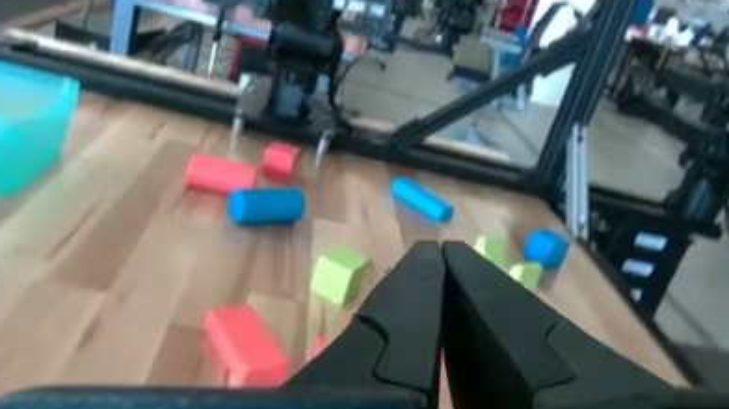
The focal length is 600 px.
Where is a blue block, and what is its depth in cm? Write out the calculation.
Position in the image: (410, 190)
Edge pixels: (392, 182), (451, 217)
Apparent span = √((451 − 392)² + (217 − 182)²) = 69 px
Physical span ≈ 7.9 cm
Depth = focal length × physical span / apparent span = 600 × 7.9 / 69 = 68.7 cm
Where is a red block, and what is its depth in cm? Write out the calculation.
Position in the image: (244, 344)
Edge pixels: (220, 358), (272, 335)
Apparent span = √((272 − 220)² + (358 − 335)²) = 57 px
Physical span ≈ 3.3 cm
Depth = focal length × physical span / apparent span = 600 × 3.3 / 57 = 34.7 cm
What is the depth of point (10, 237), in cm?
40.7
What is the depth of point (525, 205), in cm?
77.4
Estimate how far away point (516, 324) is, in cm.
7.4
